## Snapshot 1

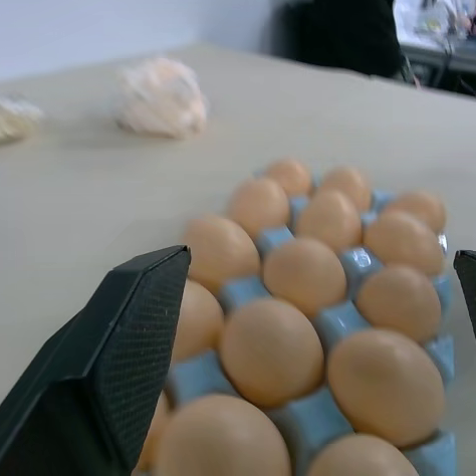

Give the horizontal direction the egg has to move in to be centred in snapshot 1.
left
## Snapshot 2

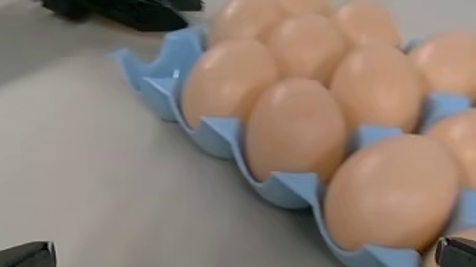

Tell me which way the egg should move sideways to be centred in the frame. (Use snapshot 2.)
left
